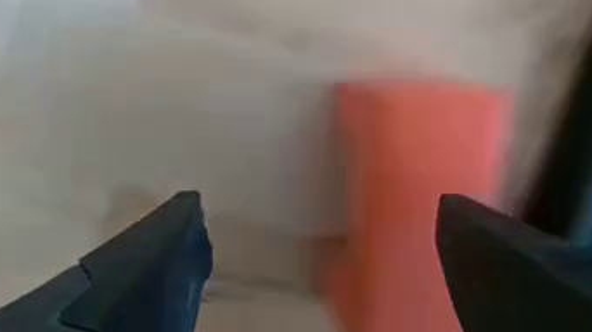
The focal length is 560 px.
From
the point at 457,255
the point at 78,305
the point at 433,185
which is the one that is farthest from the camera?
the point at 433,185

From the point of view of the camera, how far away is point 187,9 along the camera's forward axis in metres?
0.13

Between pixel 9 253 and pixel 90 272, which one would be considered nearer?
pixel 90 272

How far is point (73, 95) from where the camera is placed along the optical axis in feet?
0.43

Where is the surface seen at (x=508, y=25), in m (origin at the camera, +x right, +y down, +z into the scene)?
(0.056, -0.038, 0.148)

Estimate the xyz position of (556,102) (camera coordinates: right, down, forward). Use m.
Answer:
(0.072, -0.018, 0.156)

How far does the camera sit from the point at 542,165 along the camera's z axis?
159 millimetres

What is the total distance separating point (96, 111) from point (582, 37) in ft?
0.43

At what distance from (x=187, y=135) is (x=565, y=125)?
102 millimetres

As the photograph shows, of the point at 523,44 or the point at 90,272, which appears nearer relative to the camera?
the point at 90,272

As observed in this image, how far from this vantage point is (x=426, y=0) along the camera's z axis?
0.14 meters

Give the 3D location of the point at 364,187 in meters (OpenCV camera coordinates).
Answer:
(0.015, 0.005, 0.125)

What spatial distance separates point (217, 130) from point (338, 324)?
0.210 feet

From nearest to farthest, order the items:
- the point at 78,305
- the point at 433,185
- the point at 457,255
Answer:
the point at 78,305 < the point at 457,255 < the point at 433,185

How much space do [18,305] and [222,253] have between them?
0.280ft

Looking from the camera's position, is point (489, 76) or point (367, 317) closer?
point (367, 317)

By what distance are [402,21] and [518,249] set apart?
0.258 ft

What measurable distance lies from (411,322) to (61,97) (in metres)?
0.10

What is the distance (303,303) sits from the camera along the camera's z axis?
15.6 cm

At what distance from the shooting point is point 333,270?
15.5 centimetres

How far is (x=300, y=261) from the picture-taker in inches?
6.01

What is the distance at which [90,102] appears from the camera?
0.13 metres

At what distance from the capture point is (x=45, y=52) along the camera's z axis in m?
0.13
